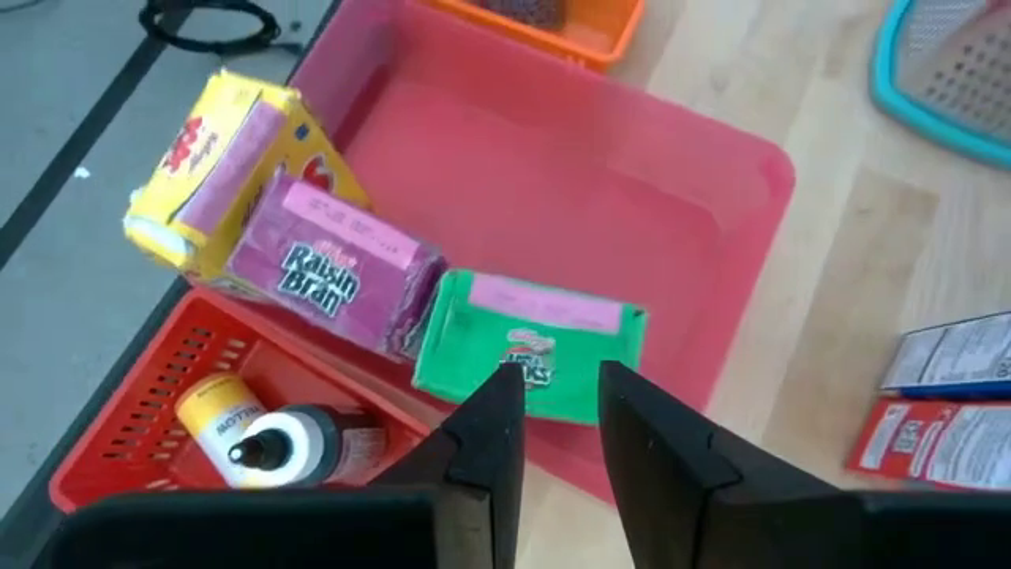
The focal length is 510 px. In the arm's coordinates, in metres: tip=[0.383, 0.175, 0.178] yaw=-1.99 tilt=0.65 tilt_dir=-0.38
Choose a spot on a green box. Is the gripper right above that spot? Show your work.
Green box: at (529, 339)
Spot straight below the gripper: (547, 403)
Error right in the image ≈ -0.005 m
Error up in the image ≈ 0.022 m
Image right, in the arm's axes = (cos(yaw), sin(yaw)) = (cos(-1.99), sin(-1.99)) = (-0.407, -0.913)
Image up, in the arm's axes = (-sin(yaw), cos(yaw)) = (0.913, -0.407)
Move = error right × image right + error up × image up = -0.005 × (-0.407, -0.913) + 0.022 × (0.913, -0.407) = (0.022, -0.004) m
New position = tip + move = (0.383, 0.175) + (0.022, -0.004) = (0.405, 0.171) m
Length of the move = √(0.022² + (-0.004)²) = 0.022 m
Lined up (within 0.02 m)? 0.022 ≥ 0.02, so no
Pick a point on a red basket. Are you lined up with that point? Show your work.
Red basket: at (176, 427)
Spot straight below the gripper: (547, 403)
Error right in the image ≈ -0.195 m
Error up in the image ≈ -0.004 m
Image right, in the arm's axes = (cos(yaw), sin(yaw)) = (cos(-1.99), sin(-1.99)) = (-0.407, -0.913)
Image up, in the arm's axes = (-sin(yaw), cos(yaw)) = (0.913, -0.407)
Move = error right × image right + error up × image up = -0.195 × (-0.407, -0.913) + (-0.004) × (0.913, -0.407) = (0.076, 0.180) m
New position = tip + move = (0.383, 0.175) + (0.076, 0.180) = (0.459, 0.355) m
Length of the move = √(0.076² + 0.180²) = 0.195 m
Lined up (within 0.02 m)? 0.195 ≥ 0.02, so no
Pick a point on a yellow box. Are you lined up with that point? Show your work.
Yellow box: at (223, 165)
Spot straight below the gripper: (547, 403)
Error right in the image ≈ -0.115 m
Error up in the image ≈ 0.083 m
Image right, in the arm's axes = (cos(yaw), sin(yaw)) = (cos(-1.99), sin(-1.99)) = (-0.407, -0.913)
Image up, in the arm's axes = (-sin(yaw), cos(yaw)) = (0.913, -0.407)
Move = error right × image right + error up × image up = -0.115 × (-0.407, -0.913) + 0.083 × (0.913, -0.407) = (0.123, 0.071) m
New position = tip + move = (0.383, 0.175) + (0.123, 0.071) = (0.506, 0.246) m
Length of the move = √(0.123² + 0.071²) = 0.142 m
Lined up (within 0.02 m)? 0.142 ≥ 0.02, so no
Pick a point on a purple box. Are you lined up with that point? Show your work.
Purple box: at (324, 275)
Spot straight below the gripper: (547, 403)
Error right in the image ≈ -0.078 m
Error up in the image ≈ 0.044 m
Image right, in the arm's axes = (cos(yaw), sin(yaw)) = (cos(-1.99), sin(-1.99)) = (-0.407, -0.913)
Image up, in the arm's axes = (-sin(yaw), cos(yaw)) = (0.913, -0.407)
Move = error right × image right + error up × image up = -0.078 × (-0.407, -0.913) + 0.044 × (0.913, -0.407) = (0.072, 0.053) m
New position = tip + move = (0.383, 0.175) + (0.072, 0.053) = (0.455, 0.228) m
Length of the move = √(0.072² + 0.053²) = 0.089 m
Lined up (within 0.02 m)? 0.089 ≥ 0.02, so no
